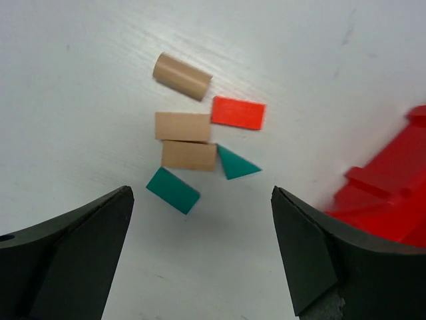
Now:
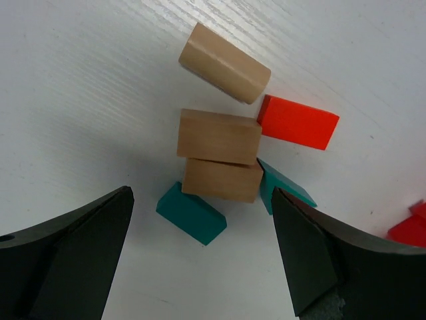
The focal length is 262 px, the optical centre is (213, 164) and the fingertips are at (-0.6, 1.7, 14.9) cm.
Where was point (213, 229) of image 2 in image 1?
[190, 199]
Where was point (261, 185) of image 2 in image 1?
[218, 157]
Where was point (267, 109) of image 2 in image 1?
[215, 105]
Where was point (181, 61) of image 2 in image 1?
[153, 77]
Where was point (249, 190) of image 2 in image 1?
[209, 161]
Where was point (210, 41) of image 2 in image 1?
[170, 62]
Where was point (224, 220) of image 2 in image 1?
[198, 191]
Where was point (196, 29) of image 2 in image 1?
[160, 56]
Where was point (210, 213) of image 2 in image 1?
[187, 187]
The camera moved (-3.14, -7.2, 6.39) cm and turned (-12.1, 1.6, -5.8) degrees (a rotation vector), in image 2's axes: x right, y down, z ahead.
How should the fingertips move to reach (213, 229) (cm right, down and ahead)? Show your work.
In image 1: (190, 199)
Lens distortion: small
Without the rotation = (190, 199) rotated by (12.1, -1.6, 5.8) degrees = (182, 141)
Parallax in y = 141 − 229 = -88 px
Pixels from centre = 141 − 164 = -23 px
Depth = (focal length × move down − pixels from centre × move ahead) / parallax = (262 × (-7.2) − (-23) × 6.39) / (-88) = (-1886.4 − (-146.97)) / (-88) = -1739.43 / (-88) = 19.8 cm
Right of the camera = (x − centre x) × depth / focal length = (213 − 213) × 19.8 / 262 = 0.0 cm
Down from the camera = (y − centre y) × depth / focal length = (229 − 164) × 19.8 / 262 = 4.9 cm
From the fingertips = (right, down, depth) − fingertips = (0.0, 4.9, 19.8) − (-0.6, 1.7, 14.9) = (0.6, 3.2, 4.9) cm
Between the fingers? no
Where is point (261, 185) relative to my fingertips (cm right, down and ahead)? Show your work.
In image 1: (218, 157)
Lens distortion: small
Without the rotation = (218, 157) rotated by (12.1, -1.6, 5.8) degrees = (214, 101)
Parallax in y = 101 − 185 = -84 px
Pixels from centre = 101 − 164 = -63 px
Depth = (focal length × move down − pixels from centre × move ahead) / parallax = (262 × (-7.2) − (-63) × 6.39) / (-84) = (-1886.4 − (-402.57)) / (-84) = -1483.83 / (-84) = 17.7 cm
Right of the camera = (x − centre x) × depth / focal length = (261 − 213) × 17.7 / 262 = 3.2 cm
Down from the camera = (y − centre y) × depth / focal length = (185 − 164) × 17.7 / 262 = 1.4 cm
From the fingertips = (right, down, depth) − fingertips = (3.2, 1.4, 17.7) − (-0.6, 1.7, 14.9) = (3.8, -0.3, 2.8) cm
Between the fingers? no
